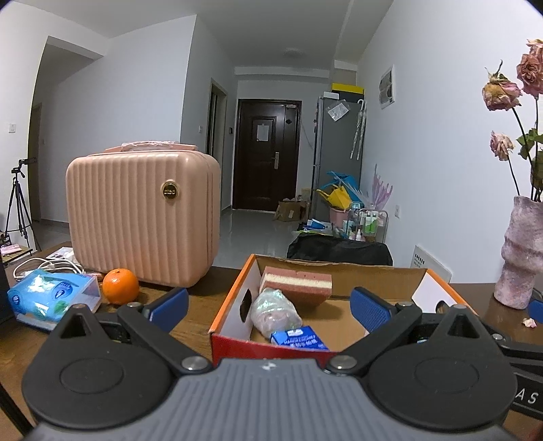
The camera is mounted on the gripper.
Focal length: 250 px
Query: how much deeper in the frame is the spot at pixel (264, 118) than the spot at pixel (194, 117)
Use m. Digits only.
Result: 1.67
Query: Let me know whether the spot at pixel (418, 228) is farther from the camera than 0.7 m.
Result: Yes
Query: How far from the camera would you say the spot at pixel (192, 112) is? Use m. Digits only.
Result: 2.63
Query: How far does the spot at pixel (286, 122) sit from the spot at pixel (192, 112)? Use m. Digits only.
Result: 2.22
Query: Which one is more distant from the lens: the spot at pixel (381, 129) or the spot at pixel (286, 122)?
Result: spot at pixel (286, 122)
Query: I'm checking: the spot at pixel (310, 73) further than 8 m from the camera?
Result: No
